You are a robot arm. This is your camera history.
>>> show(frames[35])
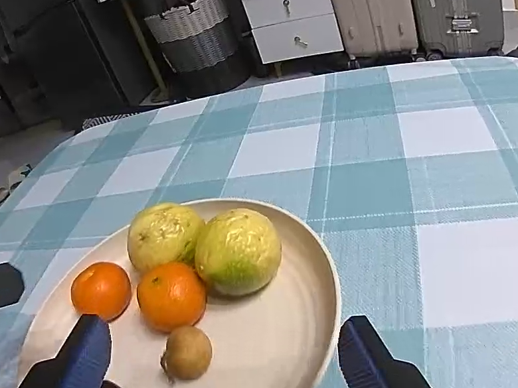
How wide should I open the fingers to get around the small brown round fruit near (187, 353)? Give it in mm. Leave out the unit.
24
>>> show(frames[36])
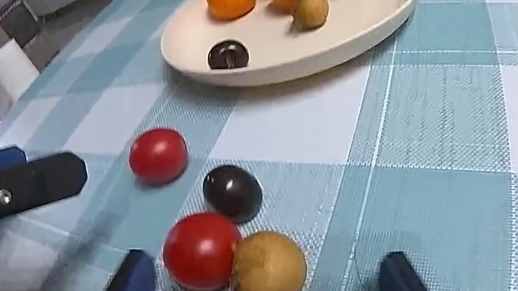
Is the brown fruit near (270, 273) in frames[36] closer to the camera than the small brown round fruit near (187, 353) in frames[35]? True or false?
True
